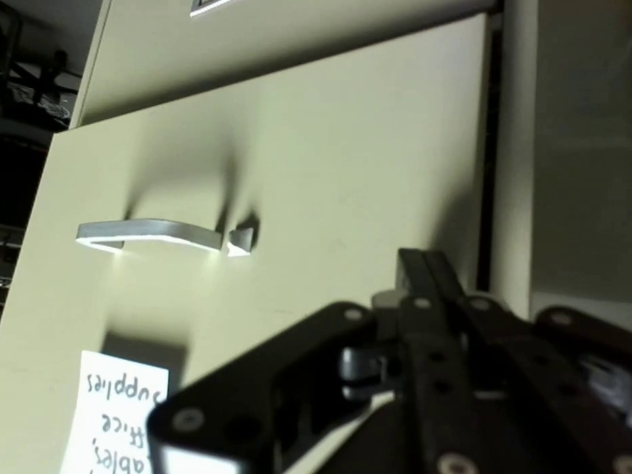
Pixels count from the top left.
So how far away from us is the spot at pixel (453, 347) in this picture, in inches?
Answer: about 4.0 inches
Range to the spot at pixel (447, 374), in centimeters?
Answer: about 9.2 centimeters
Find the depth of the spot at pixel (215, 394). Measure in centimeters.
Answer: about 9.2 centimeters
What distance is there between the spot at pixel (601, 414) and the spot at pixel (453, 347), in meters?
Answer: about 0.029 meters
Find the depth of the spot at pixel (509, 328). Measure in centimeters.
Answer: about 11.5 centimeters
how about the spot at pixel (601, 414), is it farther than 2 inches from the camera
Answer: yes
